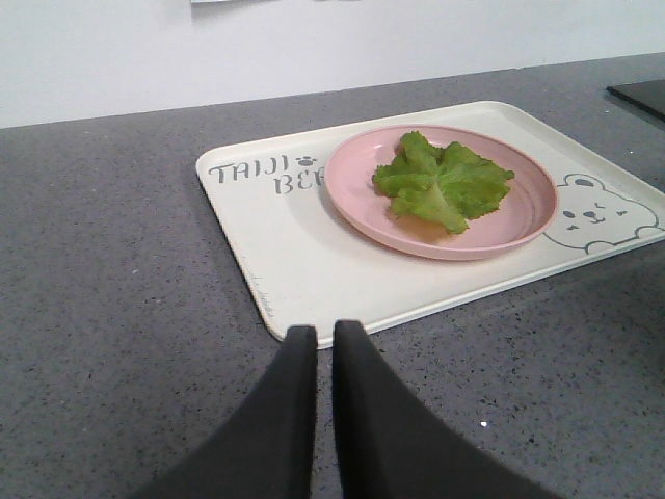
Prompt: which one closer to camera, the surface at x=164, y=162 or the surface at x=437, y=266?
Response: It looks like the surface at x=437, y=266 is nearer.

Prompt: What's the depth to the surface at x=98, y=45?
Response: Around 54.5 cm.

Prompt: What is the distance between the camera and the surface at x=348, y=338?
Response: Somewhere near 10.5 cm.

Prompt: The surface at x=164, y=162 from the surface at x=170, y=327, distance?
Response: 22.3 cm

Prompt: Estimate the distance from the camera to the surface at x=591, y=455.
Response: About 27.6 cm.

Prompt: Has the surface at x=51, y=415 got more than 20 cm of space between it and the camera? Answer yes or no.
Response: yes

